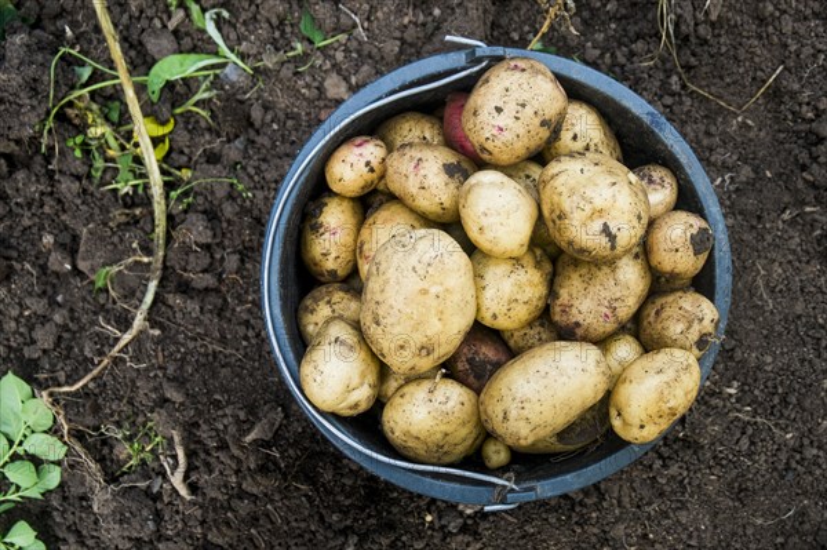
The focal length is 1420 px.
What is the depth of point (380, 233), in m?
0.92
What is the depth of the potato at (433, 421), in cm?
90.4
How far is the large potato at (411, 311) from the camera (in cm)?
86.6
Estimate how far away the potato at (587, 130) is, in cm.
93.6
